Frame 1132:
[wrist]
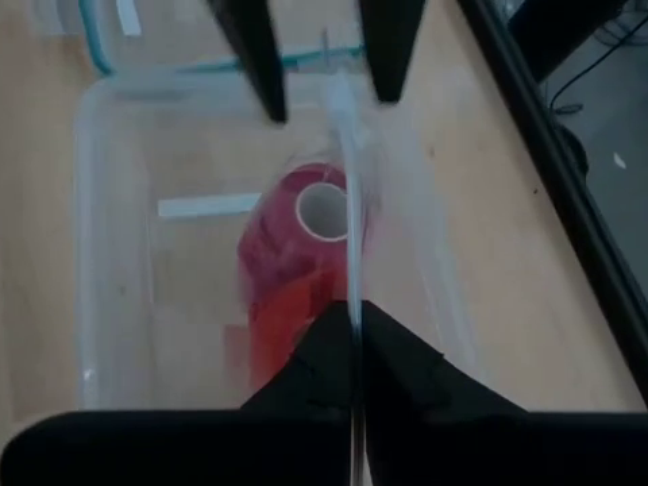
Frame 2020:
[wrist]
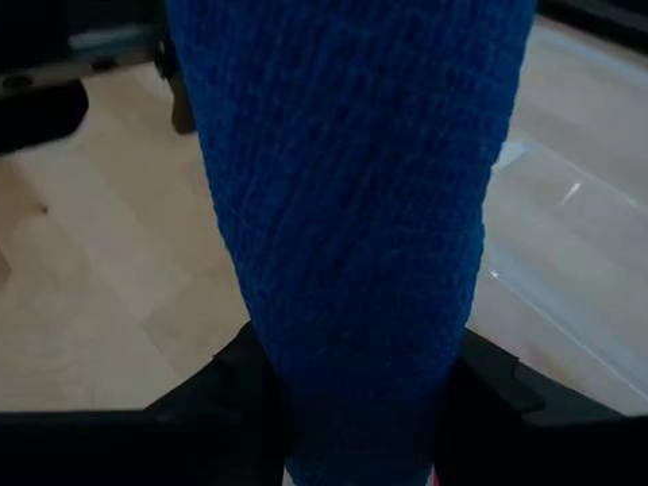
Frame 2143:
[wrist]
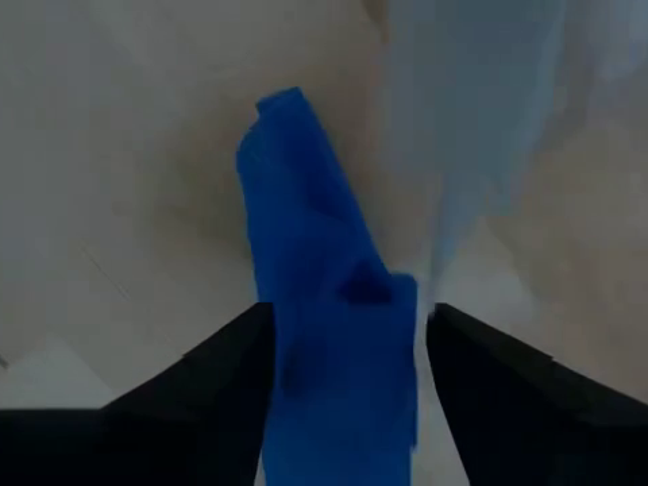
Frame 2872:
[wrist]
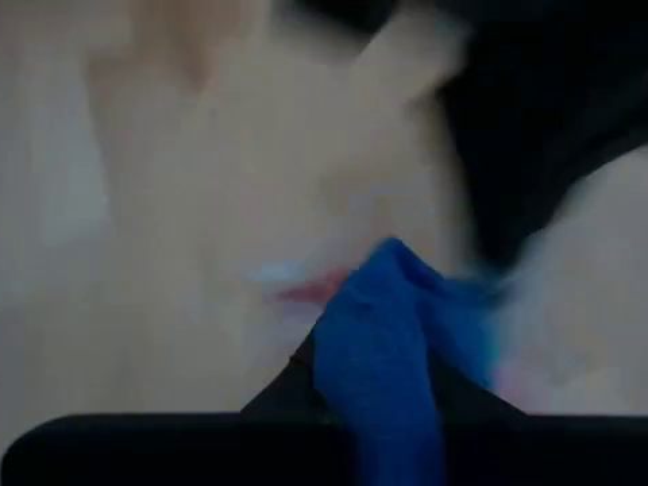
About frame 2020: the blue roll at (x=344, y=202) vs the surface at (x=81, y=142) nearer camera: blue roll at (x=344, y=202)
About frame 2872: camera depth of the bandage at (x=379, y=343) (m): 0.081
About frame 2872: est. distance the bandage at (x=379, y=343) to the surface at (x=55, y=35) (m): 0.359
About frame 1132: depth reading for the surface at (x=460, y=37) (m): 0.401
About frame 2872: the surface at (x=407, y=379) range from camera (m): 0.067
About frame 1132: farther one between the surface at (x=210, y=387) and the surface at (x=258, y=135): surface at (x=258, y=135)
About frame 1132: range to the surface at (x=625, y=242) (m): 1.463
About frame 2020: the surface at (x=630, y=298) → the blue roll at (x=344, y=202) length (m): 0.279
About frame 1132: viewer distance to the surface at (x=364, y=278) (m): 0.295
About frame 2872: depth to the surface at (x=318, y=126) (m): 0.305
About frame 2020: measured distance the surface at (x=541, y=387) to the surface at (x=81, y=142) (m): 0.396
